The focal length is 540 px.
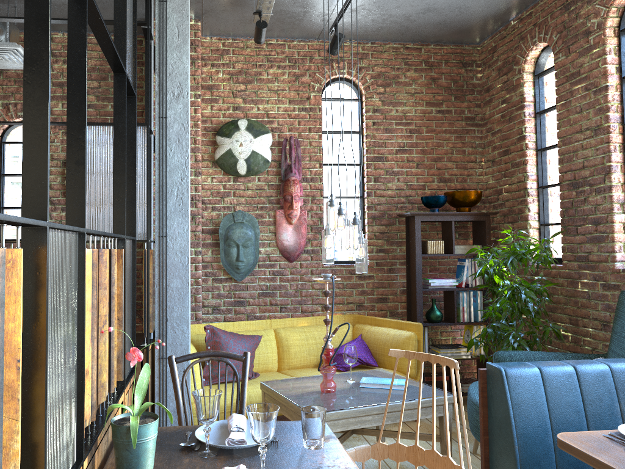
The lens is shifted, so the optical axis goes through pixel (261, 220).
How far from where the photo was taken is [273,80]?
497 centimetres

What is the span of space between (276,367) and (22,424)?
3.50 m

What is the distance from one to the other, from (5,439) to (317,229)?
13.6 feet

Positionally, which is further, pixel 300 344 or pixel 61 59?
pixel 61 59

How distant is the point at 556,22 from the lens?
13.3ft

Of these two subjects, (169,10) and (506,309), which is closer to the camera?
(169,10)

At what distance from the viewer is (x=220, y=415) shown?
3.62m

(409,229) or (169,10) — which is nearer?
(169,10)

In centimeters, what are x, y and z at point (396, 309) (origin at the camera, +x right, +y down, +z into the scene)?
(125, 82, 498)

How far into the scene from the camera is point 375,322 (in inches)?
185

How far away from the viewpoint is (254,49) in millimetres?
4980

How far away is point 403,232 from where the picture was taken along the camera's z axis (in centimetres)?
503

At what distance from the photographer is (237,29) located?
189 inches

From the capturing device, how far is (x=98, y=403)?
5.66 feet

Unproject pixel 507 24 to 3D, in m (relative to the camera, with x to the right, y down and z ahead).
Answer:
(2.15, -1.72, 4.71)

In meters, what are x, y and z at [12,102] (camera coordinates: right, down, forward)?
(-2.18, -1.03, 4.71)

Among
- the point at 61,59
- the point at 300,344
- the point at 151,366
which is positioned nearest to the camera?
the point at 151,366

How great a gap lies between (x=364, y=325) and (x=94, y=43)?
3475 millimetres

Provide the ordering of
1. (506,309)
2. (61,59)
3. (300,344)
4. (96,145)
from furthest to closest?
(61,59), (300,344), (506,309), (96,145)

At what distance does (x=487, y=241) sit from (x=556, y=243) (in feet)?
1.91

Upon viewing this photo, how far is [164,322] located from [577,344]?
9.58 feet

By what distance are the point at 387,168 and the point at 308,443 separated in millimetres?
3675

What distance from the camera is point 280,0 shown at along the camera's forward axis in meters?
4.24
